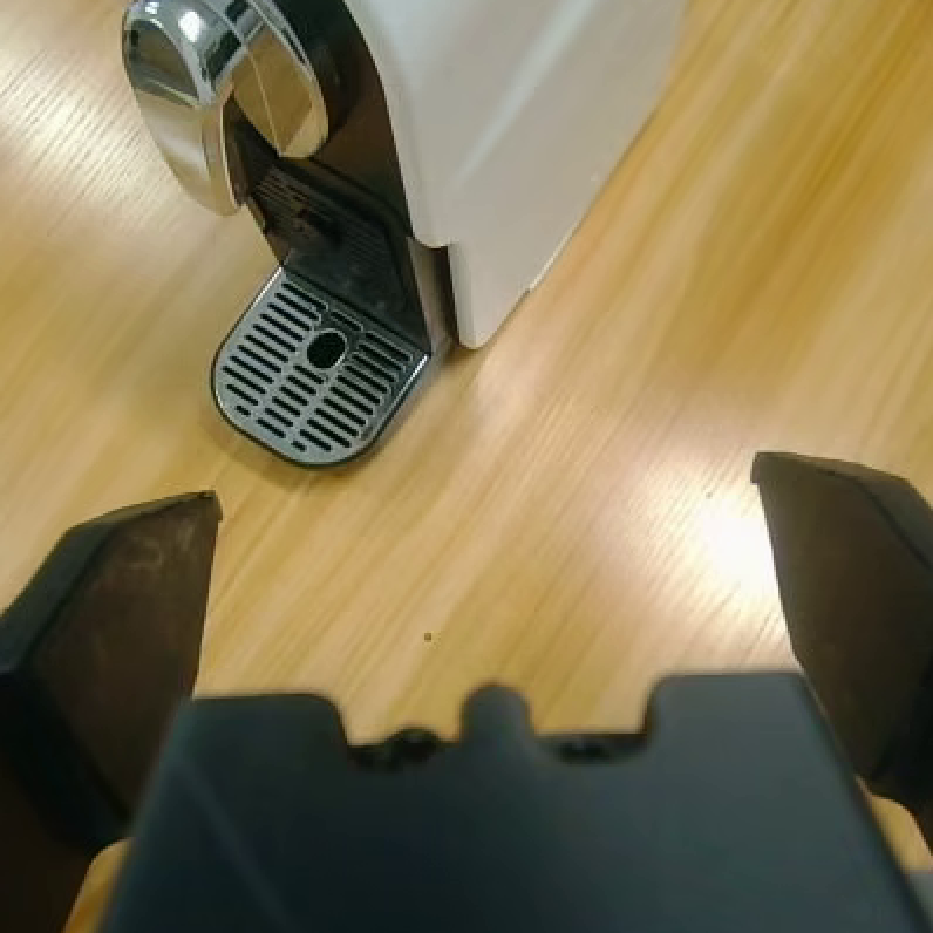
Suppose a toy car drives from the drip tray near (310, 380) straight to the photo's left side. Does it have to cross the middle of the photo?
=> no
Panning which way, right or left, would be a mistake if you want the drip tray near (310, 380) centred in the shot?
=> right
